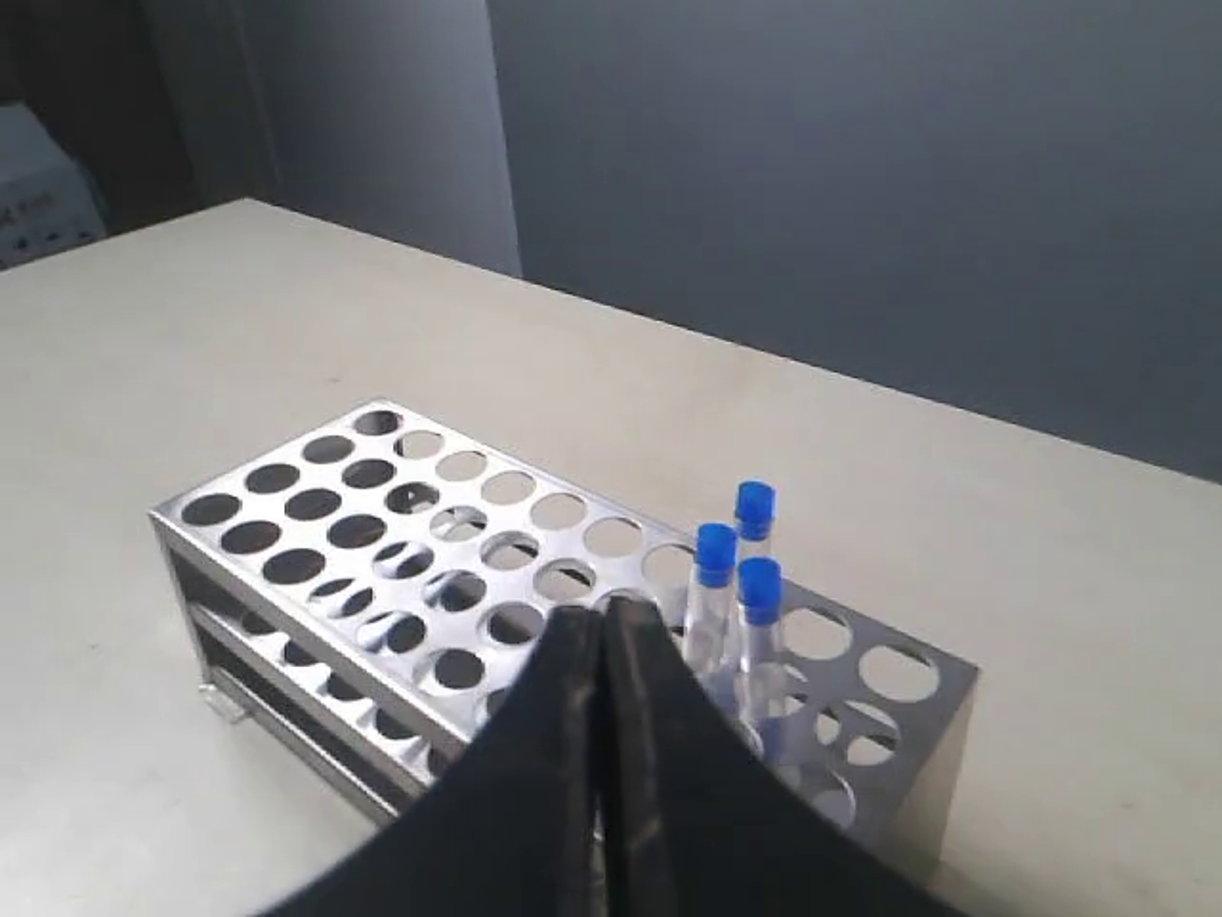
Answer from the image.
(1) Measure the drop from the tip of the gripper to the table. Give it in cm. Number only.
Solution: 20.3
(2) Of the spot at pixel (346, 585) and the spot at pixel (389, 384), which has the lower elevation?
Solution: spot at pixel (389, 384)
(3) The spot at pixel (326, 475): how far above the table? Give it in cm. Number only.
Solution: 8.7
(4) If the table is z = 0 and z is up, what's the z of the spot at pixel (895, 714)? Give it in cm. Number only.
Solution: 8.9
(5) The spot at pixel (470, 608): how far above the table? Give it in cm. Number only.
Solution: 8.6
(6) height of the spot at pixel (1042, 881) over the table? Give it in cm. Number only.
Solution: 0.0
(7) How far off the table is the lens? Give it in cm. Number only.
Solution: 29.2
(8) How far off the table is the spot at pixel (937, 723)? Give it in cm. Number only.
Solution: 8.8
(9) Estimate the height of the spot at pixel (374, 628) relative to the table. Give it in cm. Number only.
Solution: 8.6
